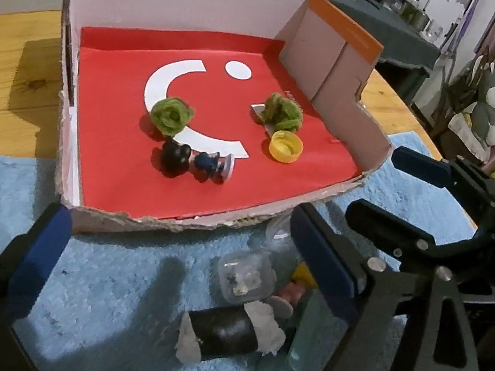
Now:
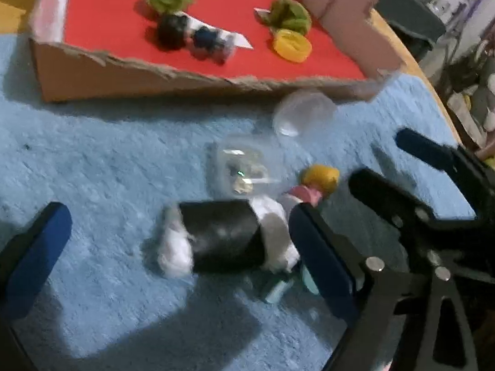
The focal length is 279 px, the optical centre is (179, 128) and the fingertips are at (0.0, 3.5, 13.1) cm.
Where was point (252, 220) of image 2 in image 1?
[246, 322]
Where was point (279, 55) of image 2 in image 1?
[273, 158]
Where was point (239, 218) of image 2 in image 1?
[236, 321]
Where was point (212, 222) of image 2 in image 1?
[215, 327]
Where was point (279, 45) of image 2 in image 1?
[273, 148]
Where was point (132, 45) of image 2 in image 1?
[141, 176]
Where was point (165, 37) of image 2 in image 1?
[170, 165]
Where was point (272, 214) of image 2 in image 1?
[261, 317]
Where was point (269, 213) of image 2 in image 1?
[259, 316]
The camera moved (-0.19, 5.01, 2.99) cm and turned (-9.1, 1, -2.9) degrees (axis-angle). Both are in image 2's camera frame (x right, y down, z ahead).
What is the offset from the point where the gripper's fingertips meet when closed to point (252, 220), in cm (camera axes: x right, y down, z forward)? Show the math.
In image 1: (246, 322)
Lens distortion: too large to triangulate
Depth by eye ~ 11.4 cm
Right of the camera ~ 3.2 cm
Down from the camera ~ 4.0 cm
Offset = (right, down, depth) - fingertips = (3.2, 4.0, 11.4) - (0.0, 3.5, 13.1) = (3.2, 0.5, -1.7) cm
Between the fingers? maybe
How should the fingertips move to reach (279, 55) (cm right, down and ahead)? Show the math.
In image 1: (273, 158)
Lens distortion: too large to triangulate
Depth by eye ~ 20.4 cm
Right of the camera ~ 7.9 cm
Down from the camera ~ -5.7 cm
Offset = (right, down, depth) - fingertips = (7.9, -5.7, 20.4) - (0.0, 3.5, 13.1) = (7.9, -9.2, 7.3) cm
Between the fingers? no
